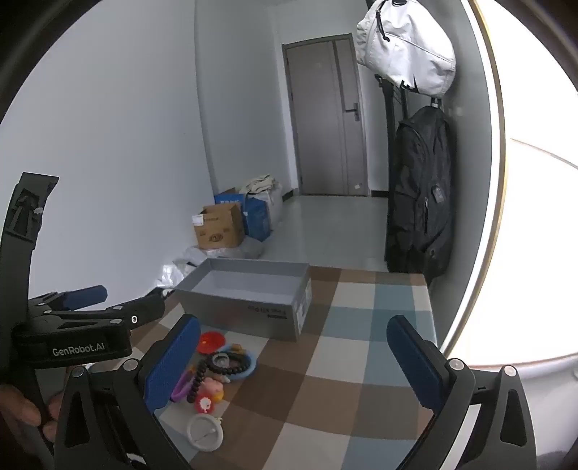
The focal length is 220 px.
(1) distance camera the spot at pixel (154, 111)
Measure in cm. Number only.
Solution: 84.4
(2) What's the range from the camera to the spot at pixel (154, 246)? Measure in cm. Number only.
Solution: 101.8
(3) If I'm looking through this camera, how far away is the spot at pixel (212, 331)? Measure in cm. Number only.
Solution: 29.0
